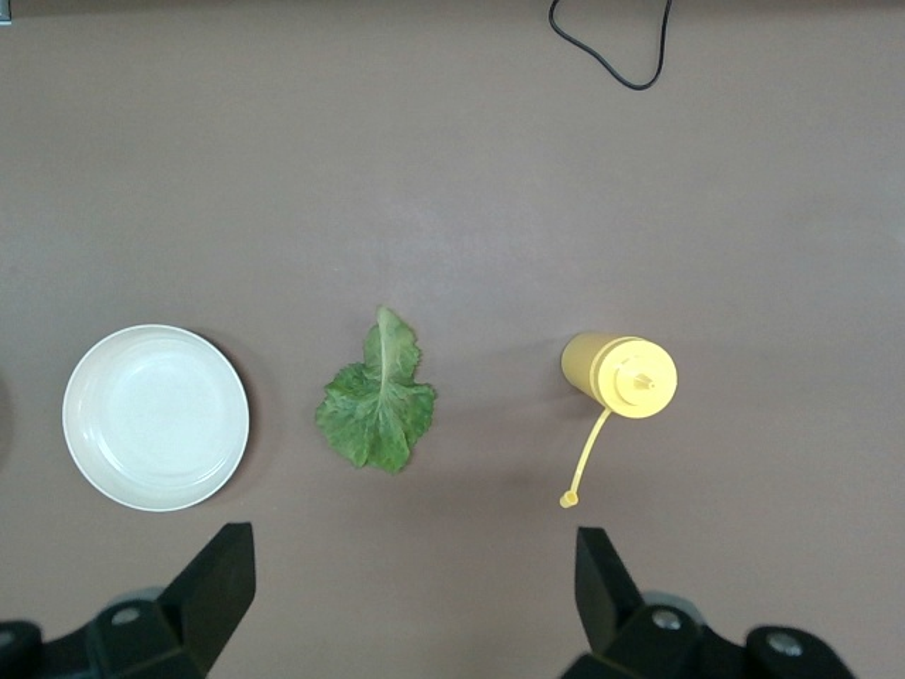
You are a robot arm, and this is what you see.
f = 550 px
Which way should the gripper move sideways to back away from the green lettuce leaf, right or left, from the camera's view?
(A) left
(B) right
(B)
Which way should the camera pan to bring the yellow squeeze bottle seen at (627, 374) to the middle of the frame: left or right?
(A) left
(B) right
(B)
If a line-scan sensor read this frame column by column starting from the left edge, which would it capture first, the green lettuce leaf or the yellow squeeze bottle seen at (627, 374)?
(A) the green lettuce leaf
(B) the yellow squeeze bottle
(A)
